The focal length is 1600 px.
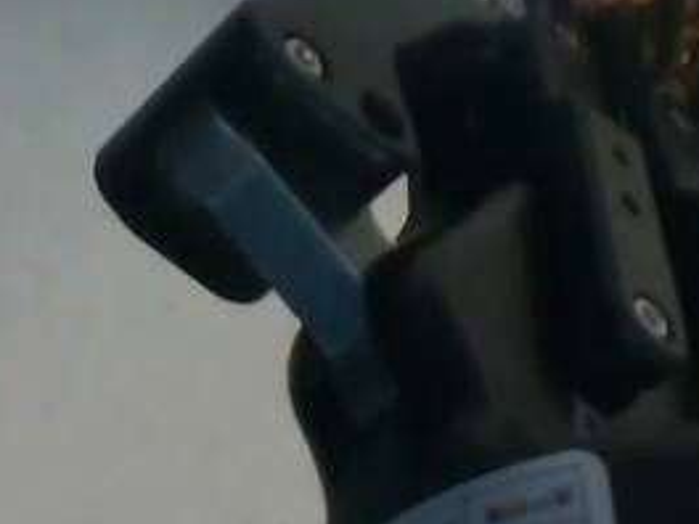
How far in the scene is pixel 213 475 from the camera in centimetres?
42.5

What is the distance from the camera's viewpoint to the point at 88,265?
370 millimetres

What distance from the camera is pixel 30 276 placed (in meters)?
0.37

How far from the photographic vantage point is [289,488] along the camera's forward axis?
43.5 centimetres

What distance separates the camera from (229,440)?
418mm

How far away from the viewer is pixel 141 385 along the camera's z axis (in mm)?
399

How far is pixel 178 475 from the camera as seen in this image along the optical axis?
0.42m
